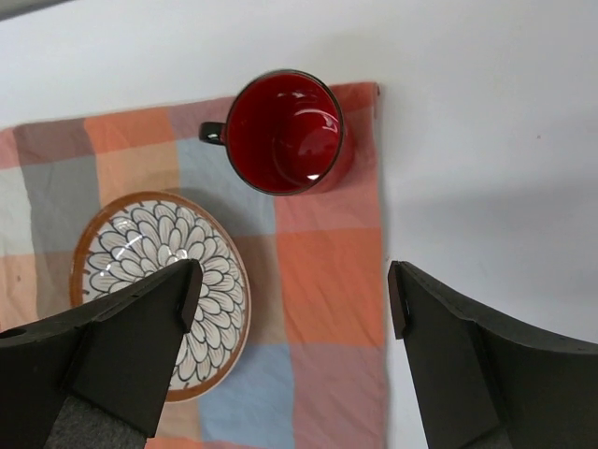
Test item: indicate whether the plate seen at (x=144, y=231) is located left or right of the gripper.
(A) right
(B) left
B
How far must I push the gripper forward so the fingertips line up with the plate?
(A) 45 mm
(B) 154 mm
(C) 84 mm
B
